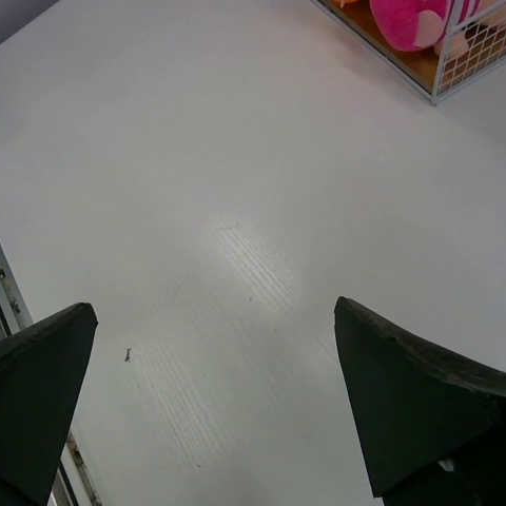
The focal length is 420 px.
how much further does the gripper need to advance to be level with the pink toy The pink toy is 29.2cm ahead.
Is the pink toy on the left or right of the gripper as seen in the photo? Right.
